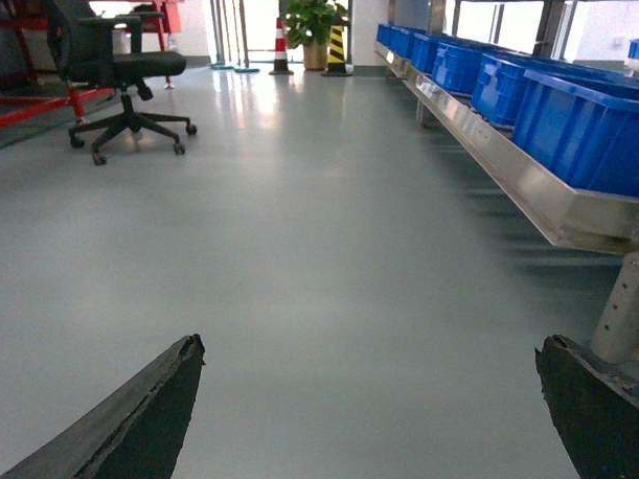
Would you say pixel (630, 315) lies more than 1000 mm from where the camera is?

No

Camera-wise, pixel (633, 178) or pixel (137, 423), which is closer?

pixel (137, 423)

Looking at this photo, what's the depth of pixel (542, 157) (mm)?

880

More than 3200 mm between the camera and pixel (109, 36)?

No

Tell me the distance from the viewpoint to pixel (147, 448). (in mm)

79

Could you estimate how far pixel (498, 72) is from the camera (mm)?

1190

